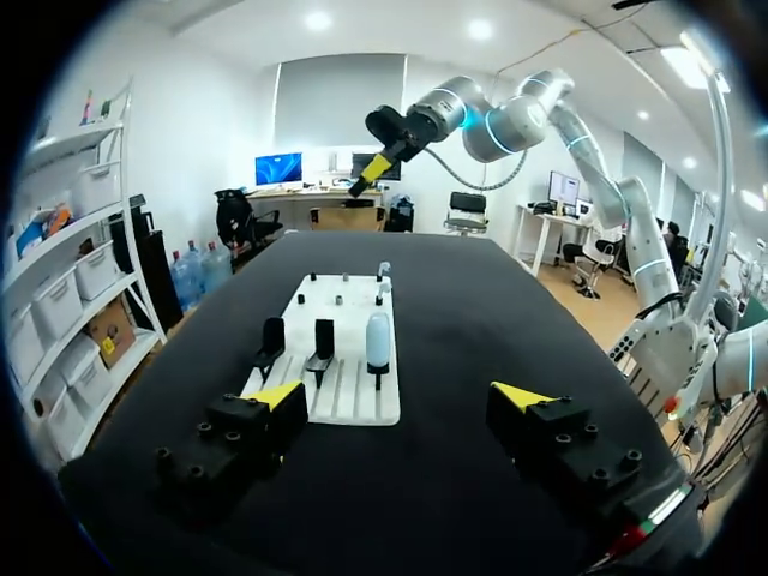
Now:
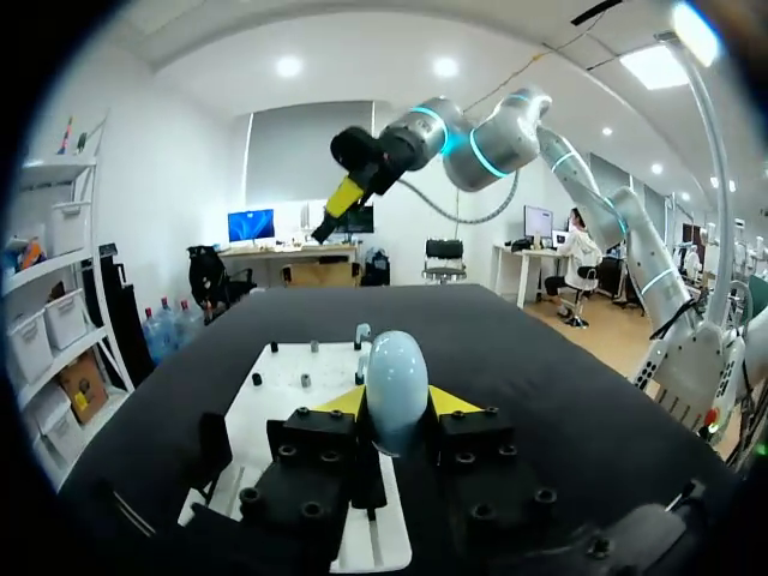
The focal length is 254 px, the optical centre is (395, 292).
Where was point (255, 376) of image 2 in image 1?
[299, 296]
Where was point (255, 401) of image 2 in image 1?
[299, 313]
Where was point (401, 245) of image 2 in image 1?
[426, 194]
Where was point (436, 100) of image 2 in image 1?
[460, 78]
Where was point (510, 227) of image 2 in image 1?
[535, 189]
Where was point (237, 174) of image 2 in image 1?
[265, 120]
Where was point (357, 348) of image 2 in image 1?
[378, 280]
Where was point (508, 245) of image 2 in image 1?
[530, 206]
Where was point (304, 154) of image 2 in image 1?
[333, 102]
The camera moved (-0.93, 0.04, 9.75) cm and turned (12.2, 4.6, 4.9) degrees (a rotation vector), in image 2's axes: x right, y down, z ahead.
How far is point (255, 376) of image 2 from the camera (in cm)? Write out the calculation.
Same point in image 1: (299, 296)
Lens distortion: too large to triangulate
Depth ≈ 24.8 cm
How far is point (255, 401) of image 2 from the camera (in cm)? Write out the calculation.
Same point in image 1: (299, 313)
Lens distortion: too large to triangulate
Depth ≈ 21.8 cm
